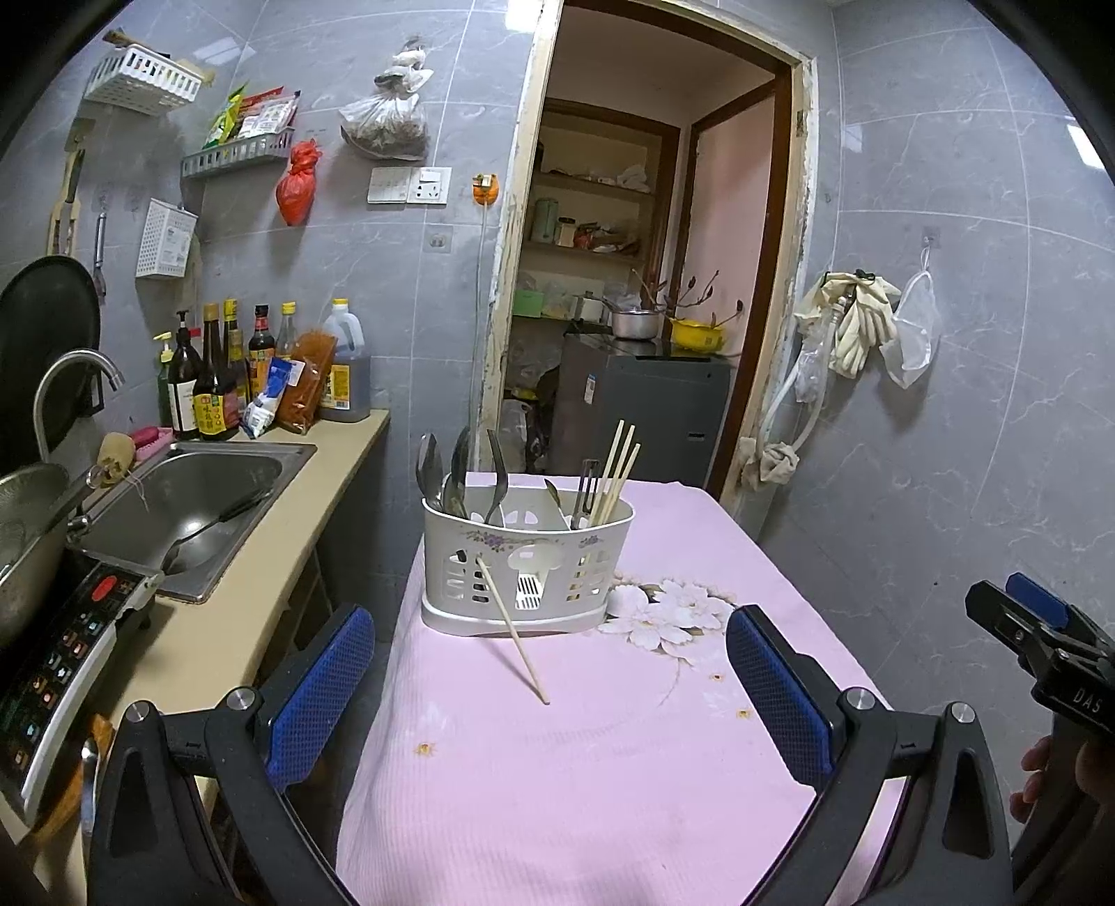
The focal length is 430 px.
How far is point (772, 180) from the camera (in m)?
0.860
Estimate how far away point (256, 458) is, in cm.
63.4
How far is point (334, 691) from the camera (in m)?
0.083
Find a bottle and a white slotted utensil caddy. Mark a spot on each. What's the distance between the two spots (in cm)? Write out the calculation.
Bottle: pixel (346, 401), depth ≈ 78.7 cm
White slotted utensil caddy: pixel (551, 573), depth ≈ 36.6 cm
Difference in the image plane ≈ 48.1 cm
Depth difference = 78.7 − 36.6 = 42.1 cm
Straight-line distance = √(difference in the image plane² + depth difference²) = √(48.1² + 42.1²) = 63.9 cm
